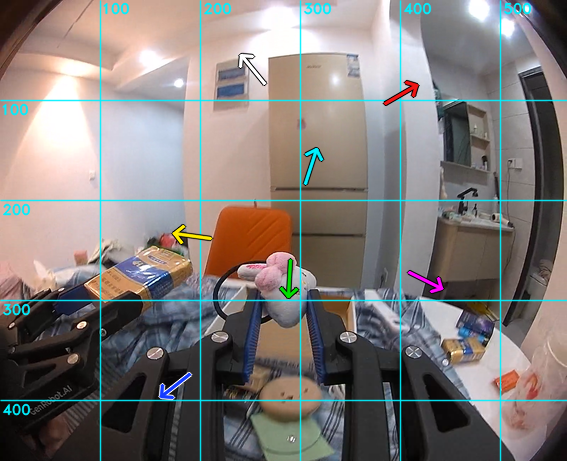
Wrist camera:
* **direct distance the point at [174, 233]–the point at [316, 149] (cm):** 304
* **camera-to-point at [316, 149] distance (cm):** 105
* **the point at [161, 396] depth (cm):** 5
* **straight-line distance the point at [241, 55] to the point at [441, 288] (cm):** 272
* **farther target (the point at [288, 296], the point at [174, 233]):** point at [174, 233]
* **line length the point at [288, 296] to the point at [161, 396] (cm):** 7
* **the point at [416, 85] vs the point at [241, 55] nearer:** point at [416, 85]
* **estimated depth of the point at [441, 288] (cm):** 154
